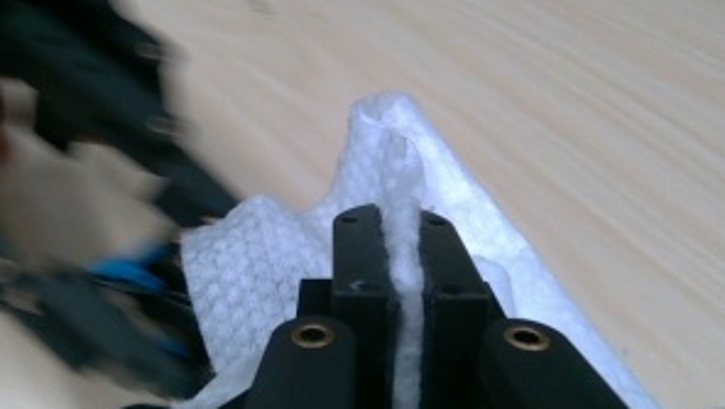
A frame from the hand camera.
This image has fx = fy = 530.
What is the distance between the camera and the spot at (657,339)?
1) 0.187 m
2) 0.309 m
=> 1
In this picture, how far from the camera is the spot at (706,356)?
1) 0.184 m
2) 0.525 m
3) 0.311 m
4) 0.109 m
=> 1
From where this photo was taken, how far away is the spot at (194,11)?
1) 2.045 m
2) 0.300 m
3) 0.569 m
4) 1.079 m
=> 2
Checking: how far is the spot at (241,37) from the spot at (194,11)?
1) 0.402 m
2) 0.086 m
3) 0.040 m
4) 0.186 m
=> 3
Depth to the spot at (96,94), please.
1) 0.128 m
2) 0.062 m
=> 1
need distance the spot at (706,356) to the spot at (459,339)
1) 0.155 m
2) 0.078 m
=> 1
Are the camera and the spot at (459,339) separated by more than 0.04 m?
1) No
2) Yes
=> 2
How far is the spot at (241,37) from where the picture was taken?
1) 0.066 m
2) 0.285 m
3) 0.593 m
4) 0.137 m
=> 2
